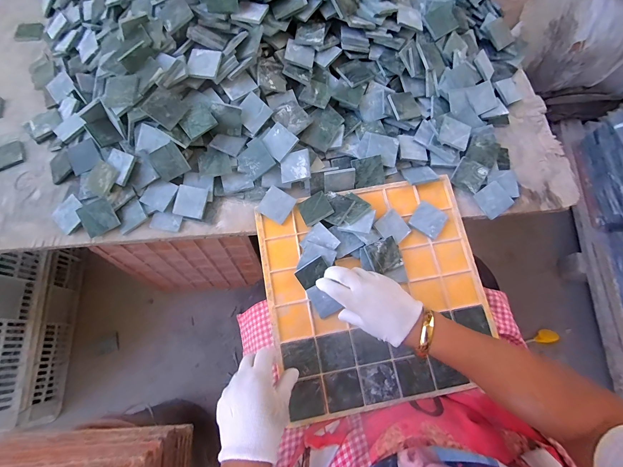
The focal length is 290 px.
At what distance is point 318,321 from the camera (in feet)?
1.405

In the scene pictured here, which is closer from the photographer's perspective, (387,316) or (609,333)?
(387,316)

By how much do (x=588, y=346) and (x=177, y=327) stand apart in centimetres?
123.1

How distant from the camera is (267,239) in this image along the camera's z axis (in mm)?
458

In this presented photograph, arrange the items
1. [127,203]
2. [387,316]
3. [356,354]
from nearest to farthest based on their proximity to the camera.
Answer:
[387,316], [356,354], [127,203]

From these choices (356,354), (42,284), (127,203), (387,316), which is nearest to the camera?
(387,316)

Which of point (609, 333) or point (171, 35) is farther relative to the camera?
point (609, 333)

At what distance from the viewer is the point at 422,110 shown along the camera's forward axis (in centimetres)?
50.9

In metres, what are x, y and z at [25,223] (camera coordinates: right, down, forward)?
(-0.460, -0.016, 0.460)

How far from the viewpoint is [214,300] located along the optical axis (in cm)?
91.3

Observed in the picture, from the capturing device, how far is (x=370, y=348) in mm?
418

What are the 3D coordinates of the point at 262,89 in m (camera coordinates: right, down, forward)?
(-0.083, -0.240, 0.478)

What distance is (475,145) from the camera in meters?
0.480

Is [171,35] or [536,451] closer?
[536,451]

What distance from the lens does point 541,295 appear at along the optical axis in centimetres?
91.2

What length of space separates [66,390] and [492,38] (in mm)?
1340

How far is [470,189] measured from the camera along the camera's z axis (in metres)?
0.480

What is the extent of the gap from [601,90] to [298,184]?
3.833ft

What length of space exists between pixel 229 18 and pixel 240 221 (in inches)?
12.84

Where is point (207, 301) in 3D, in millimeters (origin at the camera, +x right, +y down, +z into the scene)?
(-332, 216, 913)

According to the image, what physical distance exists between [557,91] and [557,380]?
1028 mm

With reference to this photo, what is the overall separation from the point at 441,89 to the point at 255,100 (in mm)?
324

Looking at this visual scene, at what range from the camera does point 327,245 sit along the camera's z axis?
1.425 feet
